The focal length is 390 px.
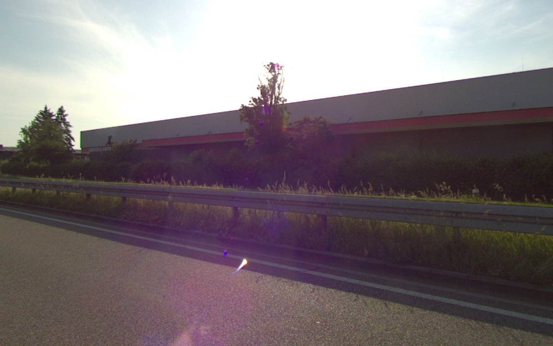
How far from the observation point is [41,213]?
1133 cm

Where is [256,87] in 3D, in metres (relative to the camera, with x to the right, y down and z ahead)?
(-1.87, -7.57, 34.99)

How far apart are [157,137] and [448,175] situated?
47.0 meters

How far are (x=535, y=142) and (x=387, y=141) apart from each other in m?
12.1

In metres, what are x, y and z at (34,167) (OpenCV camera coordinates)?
(-46.01, -0.94, 70.72)

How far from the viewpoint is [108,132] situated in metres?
71.2

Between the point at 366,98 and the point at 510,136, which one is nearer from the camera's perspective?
the point at 510,136

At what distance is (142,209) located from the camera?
945cm

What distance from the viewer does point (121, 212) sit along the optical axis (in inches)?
369

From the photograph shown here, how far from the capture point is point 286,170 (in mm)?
34262

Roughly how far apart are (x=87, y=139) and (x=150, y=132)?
21.8m

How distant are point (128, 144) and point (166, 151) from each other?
7184mm

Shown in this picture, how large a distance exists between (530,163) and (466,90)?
12704 mm

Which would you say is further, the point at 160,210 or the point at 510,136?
the point at 510,136

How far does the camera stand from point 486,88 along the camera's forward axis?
111 ft

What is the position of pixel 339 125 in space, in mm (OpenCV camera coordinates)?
(5951, -4377, 37530)

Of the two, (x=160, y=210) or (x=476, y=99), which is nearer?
(x=160, y=210)

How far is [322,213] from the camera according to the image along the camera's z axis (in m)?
6.31

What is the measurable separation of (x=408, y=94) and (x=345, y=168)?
11483mm

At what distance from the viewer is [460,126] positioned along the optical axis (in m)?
31.3

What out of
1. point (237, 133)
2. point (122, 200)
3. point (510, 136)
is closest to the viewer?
point (122, 200)

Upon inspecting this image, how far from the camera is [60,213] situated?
34.9 ft

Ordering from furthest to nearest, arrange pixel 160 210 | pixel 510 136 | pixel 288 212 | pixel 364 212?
pixel 510 136
pixel 160 210
pixel 288 212
pixel 364 212
